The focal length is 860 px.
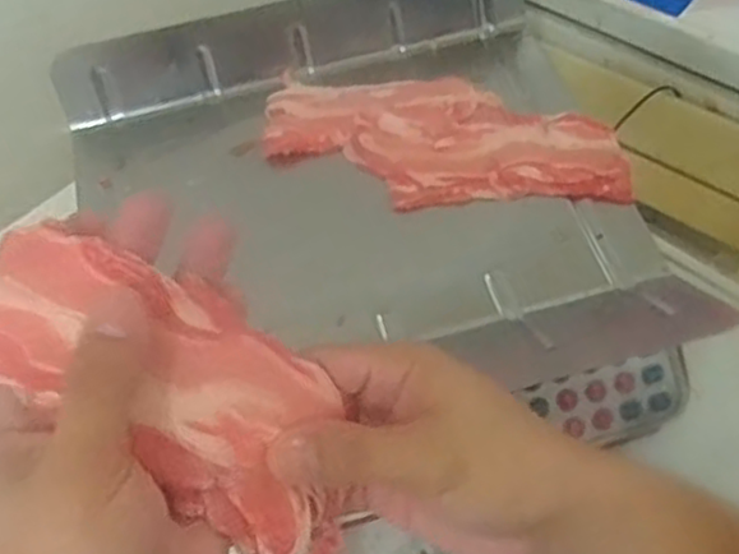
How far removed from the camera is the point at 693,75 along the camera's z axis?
0.823 meters

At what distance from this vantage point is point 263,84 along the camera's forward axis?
626 millimetres

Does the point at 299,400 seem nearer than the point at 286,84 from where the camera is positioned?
Yes

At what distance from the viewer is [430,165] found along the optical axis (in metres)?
0.570

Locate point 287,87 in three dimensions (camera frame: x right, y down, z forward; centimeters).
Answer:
(-5.8, -13.7, 61.7)

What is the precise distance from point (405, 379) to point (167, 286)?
0.103 m

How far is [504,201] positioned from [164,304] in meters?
0.308

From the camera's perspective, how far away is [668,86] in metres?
0.843

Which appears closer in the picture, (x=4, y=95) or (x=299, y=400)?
(x=299, y=400)

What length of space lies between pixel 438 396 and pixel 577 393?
21.8 centimetres

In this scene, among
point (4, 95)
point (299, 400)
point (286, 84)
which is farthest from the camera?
point (4, 95)

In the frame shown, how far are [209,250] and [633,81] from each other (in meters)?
0.673

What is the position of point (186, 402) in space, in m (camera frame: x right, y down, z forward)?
(-0.064, 0.045, 0.306)

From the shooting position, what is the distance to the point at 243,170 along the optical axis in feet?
1.925

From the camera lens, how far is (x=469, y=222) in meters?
0.549

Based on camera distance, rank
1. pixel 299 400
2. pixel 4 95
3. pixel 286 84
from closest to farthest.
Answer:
pixel 299 400
pixel 286 84
pixel 4 95

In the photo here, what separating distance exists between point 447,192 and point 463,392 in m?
0.243

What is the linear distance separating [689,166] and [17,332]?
0.731 metres

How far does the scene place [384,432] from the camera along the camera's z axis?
12.79 inches

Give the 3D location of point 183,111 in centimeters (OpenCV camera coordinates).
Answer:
(-13.5, -12.1, 62.6)

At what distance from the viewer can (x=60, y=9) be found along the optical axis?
764mm

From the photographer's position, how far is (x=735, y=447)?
0.579m

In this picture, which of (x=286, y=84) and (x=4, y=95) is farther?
(x=4, y=95)
